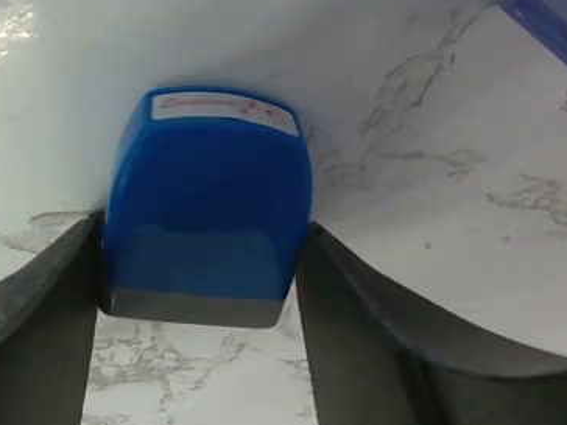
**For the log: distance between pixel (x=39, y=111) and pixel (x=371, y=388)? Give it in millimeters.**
about 88 mm

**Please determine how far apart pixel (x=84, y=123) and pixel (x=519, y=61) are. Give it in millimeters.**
about 95 mm

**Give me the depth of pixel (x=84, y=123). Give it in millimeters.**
about 129 mm

